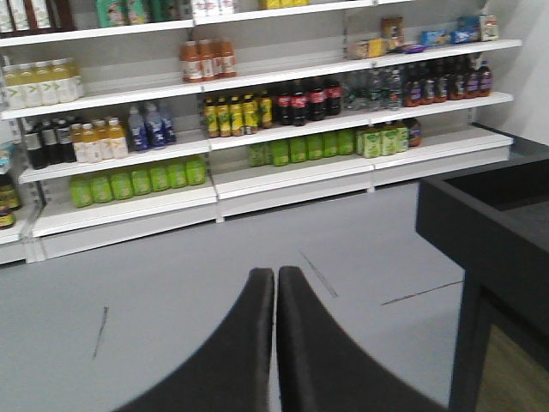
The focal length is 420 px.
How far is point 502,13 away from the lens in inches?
102.15

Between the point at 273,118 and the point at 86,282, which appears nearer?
the point at 86,282

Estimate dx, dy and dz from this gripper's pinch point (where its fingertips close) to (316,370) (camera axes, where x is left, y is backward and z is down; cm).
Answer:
(-0.6, 6.1, -0.6)

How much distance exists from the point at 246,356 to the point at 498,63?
121.93 inches

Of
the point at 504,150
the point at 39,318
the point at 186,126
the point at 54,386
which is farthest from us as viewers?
the point at 504,150

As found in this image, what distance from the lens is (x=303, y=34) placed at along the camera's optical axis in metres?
2.406

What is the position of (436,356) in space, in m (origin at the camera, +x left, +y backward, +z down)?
(-0.544, -1.430, 0.546)

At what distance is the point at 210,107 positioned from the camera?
2162 millimetres

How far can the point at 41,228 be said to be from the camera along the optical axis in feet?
6.814

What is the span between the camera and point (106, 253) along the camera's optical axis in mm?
2118

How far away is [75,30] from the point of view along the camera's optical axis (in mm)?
2031

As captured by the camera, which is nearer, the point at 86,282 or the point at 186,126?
the point at 86,282

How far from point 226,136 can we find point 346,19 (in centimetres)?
98.0

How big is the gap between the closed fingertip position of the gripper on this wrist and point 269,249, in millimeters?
1932

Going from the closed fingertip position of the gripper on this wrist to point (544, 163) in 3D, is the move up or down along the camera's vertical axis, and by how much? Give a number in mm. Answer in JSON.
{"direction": "up", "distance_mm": 80}

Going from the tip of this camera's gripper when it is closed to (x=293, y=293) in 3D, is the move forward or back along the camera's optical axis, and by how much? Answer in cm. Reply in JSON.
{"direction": "back", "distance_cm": 4.6}

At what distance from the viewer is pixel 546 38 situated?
2.351 m

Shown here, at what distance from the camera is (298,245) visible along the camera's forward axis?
2.056 metres

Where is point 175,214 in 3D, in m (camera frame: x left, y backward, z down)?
(0.513, -2.225, 0.110)

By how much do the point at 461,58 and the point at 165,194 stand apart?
1.859 meters

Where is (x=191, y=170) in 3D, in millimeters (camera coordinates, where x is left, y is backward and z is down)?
(447, -2326, -125)

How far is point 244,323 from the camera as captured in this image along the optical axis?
86 mm

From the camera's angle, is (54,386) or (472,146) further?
(472,146)

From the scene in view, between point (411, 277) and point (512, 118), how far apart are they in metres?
1.594

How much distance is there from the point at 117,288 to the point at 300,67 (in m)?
1.472

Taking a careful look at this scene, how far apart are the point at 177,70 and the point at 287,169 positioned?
816 mm

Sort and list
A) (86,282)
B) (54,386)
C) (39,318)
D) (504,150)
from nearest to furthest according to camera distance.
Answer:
(54,386) < (39,318) < (86,282) < (504,150)
